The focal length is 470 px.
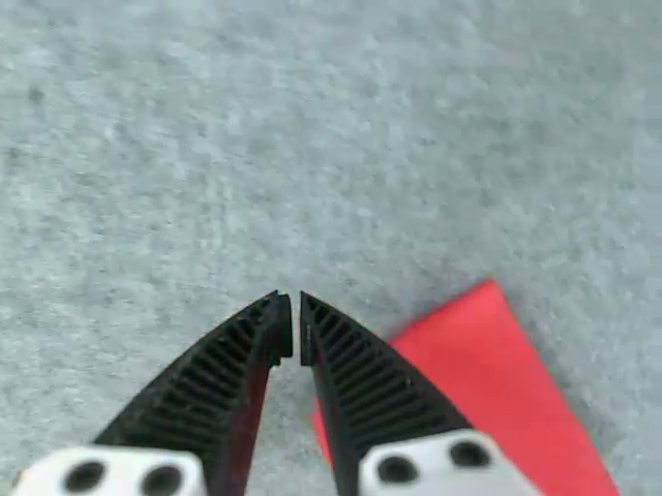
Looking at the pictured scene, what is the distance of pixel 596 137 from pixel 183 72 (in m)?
0.217

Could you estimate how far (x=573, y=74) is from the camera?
244 mm

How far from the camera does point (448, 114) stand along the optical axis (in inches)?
9.59

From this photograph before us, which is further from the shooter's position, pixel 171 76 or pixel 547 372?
pixel 547 372

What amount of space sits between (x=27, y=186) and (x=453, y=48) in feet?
0.730

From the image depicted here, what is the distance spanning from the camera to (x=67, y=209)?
0.238 m

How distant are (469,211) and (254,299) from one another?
0.420 feet

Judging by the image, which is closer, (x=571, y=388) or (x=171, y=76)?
(x=171, y=76)

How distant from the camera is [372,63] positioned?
0.234m

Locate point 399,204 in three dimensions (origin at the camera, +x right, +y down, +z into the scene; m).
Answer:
(0.041, -0.020, 0.254)

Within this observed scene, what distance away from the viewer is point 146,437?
81 millimetres

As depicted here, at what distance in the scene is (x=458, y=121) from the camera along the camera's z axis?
0.245 m

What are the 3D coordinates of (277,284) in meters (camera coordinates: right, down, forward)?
(-0.026, 0.024, 0.260)

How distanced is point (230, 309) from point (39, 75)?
14.7 cm

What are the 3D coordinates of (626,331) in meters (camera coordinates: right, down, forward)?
(0.186, 0.055, 0.290)

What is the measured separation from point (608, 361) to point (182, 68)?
0.299 m

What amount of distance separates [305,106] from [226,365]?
0.534 feet

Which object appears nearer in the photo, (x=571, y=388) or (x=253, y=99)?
(x=253, y=99)

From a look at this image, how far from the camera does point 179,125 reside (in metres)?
0.233

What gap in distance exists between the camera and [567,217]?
0.875ft

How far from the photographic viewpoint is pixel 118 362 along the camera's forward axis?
0.262 m
